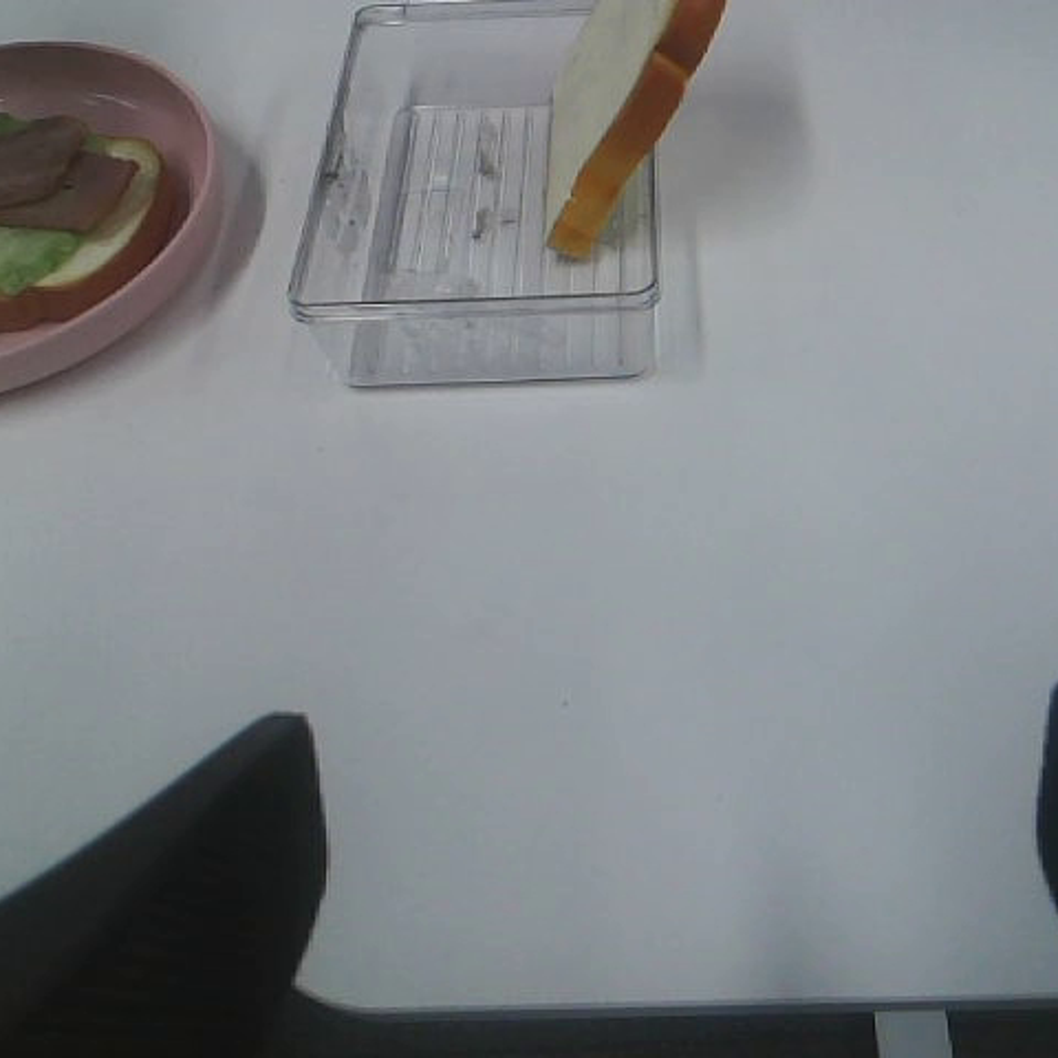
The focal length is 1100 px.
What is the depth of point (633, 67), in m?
0.403
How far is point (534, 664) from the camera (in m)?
0.362
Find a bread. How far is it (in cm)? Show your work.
Position in the image: (115, 252)
Edges: (11, 330), (161, 163)
Span in pixels = sqrt((161 - 11)**2 + (330 - 163)**2) = 224 px
Physical span ~ 9.4 cm
Depth = focal length * physical span / span in pixels = 1100 * 9.4 / 224 = 46.2 cm
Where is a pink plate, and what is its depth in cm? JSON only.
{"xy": [120, 93], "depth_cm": 51.2}
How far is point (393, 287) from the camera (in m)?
0.461
